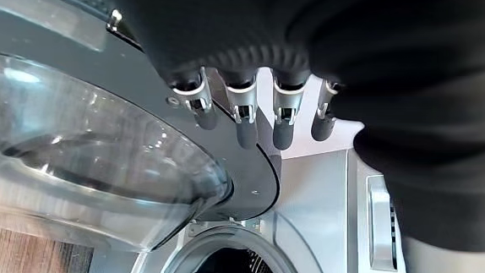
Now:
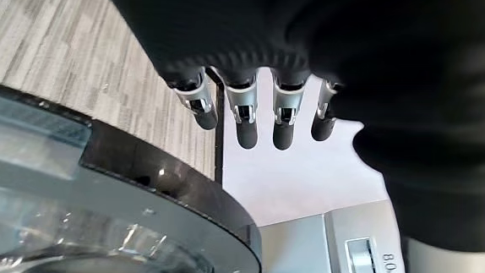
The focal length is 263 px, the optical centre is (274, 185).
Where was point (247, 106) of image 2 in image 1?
on the gripper
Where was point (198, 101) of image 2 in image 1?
on the gripper
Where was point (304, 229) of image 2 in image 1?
[324, 163]
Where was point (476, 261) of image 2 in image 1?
on the gripper
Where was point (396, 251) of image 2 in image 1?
hidden
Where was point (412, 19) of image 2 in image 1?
on the gripper
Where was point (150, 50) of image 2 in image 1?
on the gripper
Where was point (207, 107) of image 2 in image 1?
on the gripper
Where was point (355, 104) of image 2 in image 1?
on the gripper
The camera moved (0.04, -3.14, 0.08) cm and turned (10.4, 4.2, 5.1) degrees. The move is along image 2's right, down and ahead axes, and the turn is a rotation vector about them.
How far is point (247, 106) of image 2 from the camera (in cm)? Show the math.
In image 1: it moves with the camera, so can't triangulate
Estimated depth ≈ 15.7 cm
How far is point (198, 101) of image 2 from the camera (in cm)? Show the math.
In image 1: it moves with the camera, so can't triangulate
Estimated depth ≈ 14.0 cm
